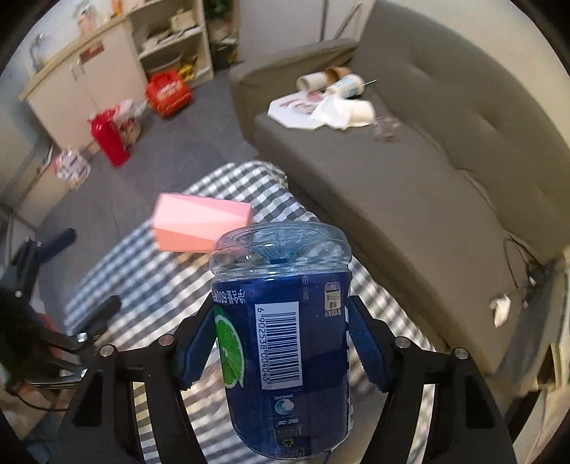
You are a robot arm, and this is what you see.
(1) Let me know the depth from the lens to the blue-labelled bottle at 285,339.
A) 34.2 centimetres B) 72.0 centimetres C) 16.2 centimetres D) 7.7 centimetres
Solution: D)
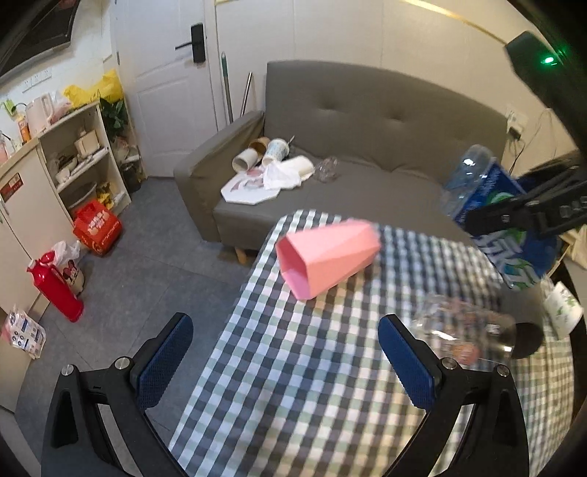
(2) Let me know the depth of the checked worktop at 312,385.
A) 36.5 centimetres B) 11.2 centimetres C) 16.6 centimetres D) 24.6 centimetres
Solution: C)
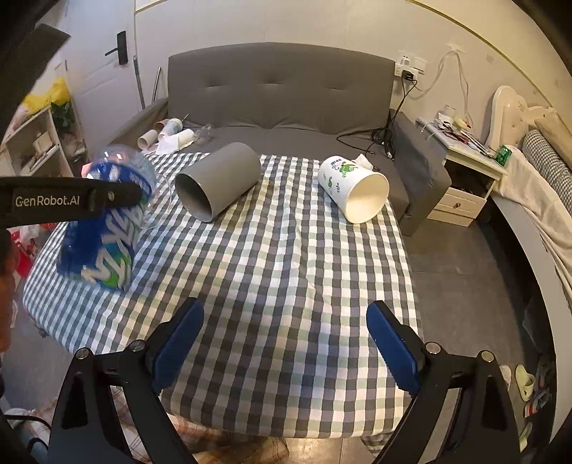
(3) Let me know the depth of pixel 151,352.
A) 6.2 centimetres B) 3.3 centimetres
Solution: A)
